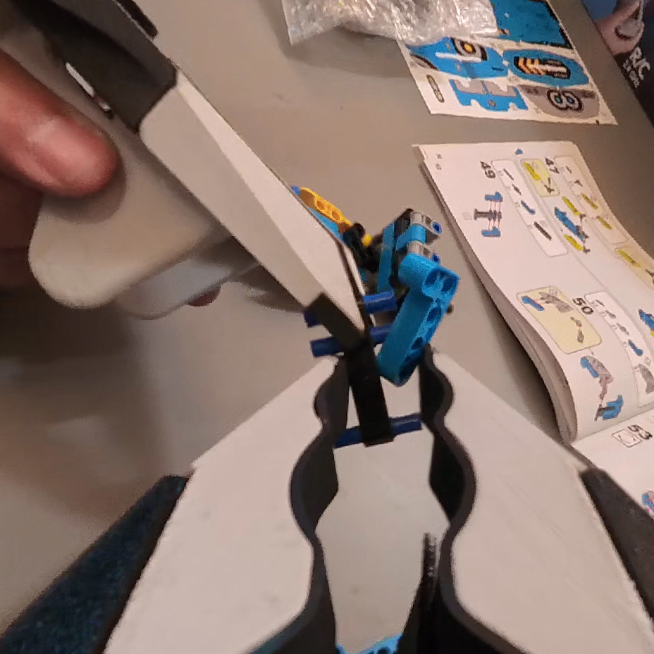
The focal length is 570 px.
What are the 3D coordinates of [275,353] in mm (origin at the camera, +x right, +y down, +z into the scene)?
(-19, 15, 244)

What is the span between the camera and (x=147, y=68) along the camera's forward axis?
0.13 m

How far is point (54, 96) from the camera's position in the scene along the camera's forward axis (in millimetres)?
140

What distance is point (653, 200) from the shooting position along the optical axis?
0.40 metres

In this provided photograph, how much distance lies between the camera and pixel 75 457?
0.20 m

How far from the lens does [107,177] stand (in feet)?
0.46

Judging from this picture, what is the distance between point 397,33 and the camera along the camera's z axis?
339mm

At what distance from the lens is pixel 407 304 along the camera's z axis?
13.8 centimetres

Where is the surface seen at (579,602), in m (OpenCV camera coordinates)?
(0.032, 0.035, 0.064)

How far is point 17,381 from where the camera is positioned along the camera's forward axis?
0.680 ft

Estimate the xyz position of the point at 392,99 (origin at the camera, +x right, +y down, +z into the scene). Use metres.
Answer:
(0.042, -0.125, 0.353)

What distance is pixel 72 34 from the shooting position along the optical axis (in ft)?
0.42
